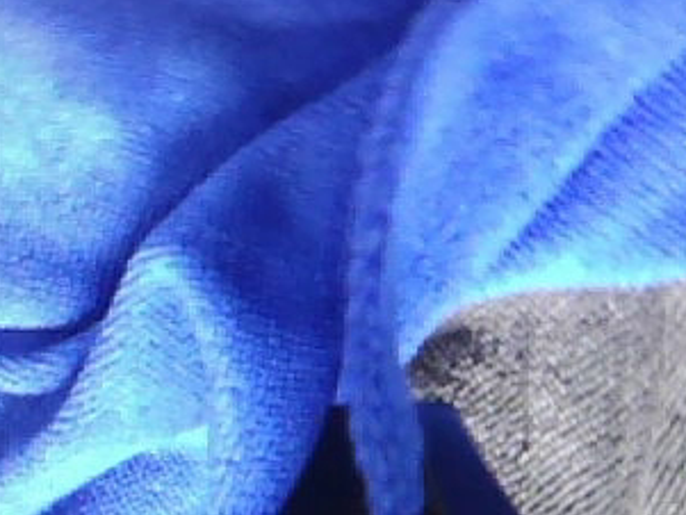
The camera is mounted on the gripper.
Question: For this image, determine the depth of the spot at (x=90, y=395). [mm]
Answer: About 158 millimeters

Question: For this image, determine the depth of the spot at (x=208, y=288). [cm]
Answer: About 13.5 centimeters

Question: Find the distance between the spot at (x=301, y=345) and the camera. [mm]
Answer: About 134 millimeters

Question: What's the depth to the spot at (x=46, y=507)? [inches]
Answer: About 7.1 inches

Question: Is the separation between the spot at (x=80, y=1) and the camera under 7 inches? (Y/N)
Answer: Y

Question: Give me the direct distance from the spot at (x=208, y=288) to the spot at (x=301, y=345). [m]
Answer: About 0.013 meters

